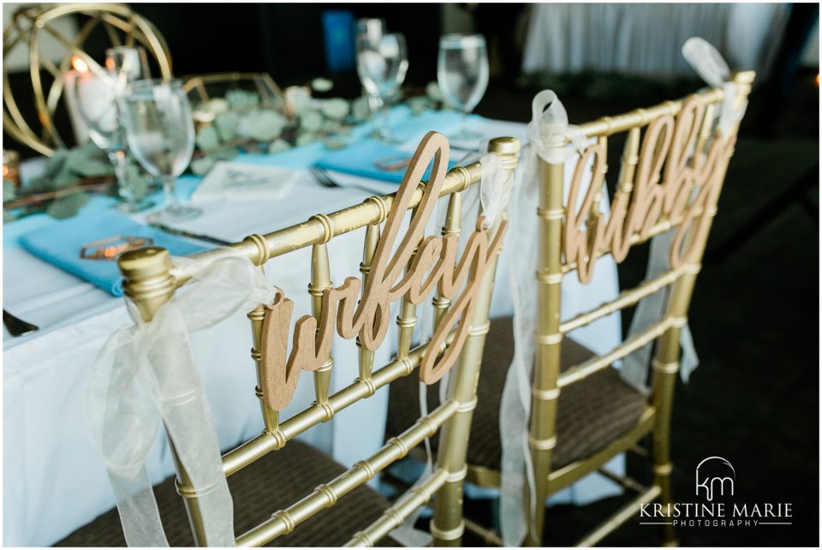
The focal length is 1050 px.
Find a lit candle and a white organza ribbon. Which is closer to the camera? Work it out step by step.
Lit candle: pixel (73, 98), depth ≈ 145.1 cm
White organza ribbon: pixel (527, 309), depth ≈ 122.9 cm
Depths: 122.9 < 145.1
Closer: white organza ribbon
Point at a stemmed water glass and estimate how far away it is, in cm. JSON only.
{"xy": [109, 113], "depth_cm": 141.4}
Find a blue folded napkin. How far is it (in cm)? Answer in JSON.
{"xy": [92, 230], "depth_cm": 125.7}
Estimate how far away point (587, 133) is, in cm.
112.2
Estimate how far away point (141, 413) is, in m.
0.889
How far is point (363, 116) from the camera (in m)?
1.834
